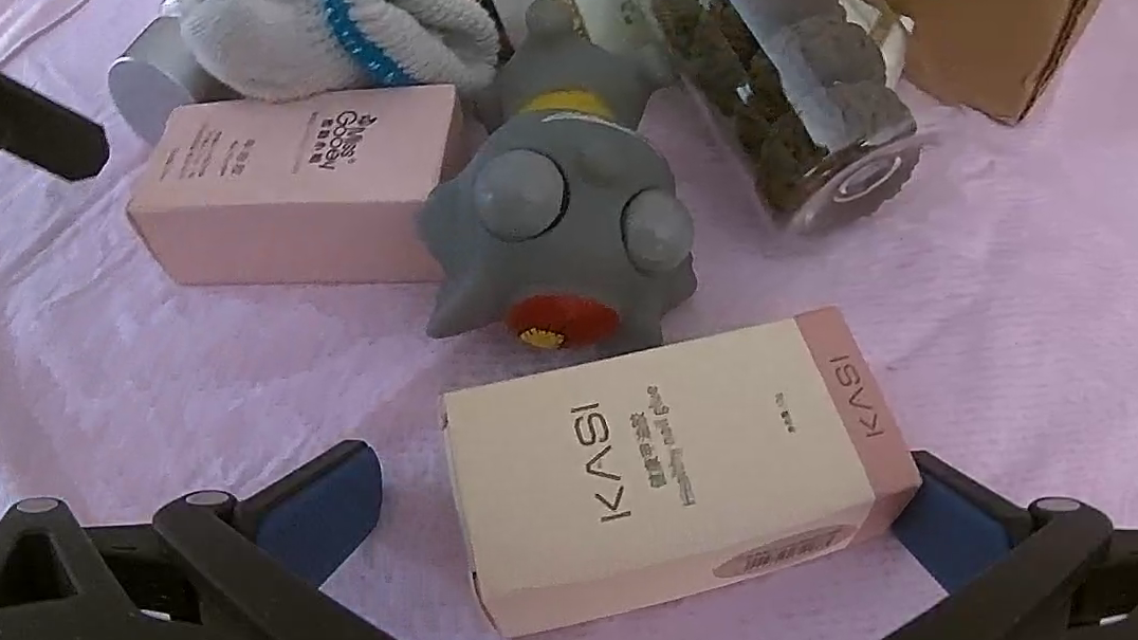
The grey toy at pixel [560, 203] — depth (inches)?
5.6 in

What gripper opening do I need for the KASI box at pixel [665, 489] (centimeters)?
4.4 cm

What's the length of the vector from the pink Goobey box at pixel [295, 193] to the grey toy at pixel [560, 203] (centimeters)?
6.3 cm

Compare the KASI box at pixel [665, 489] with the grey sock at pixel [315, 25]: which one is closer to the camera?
The KASI box

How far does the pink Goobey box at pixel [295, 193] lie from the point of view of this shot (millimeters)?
159 mm

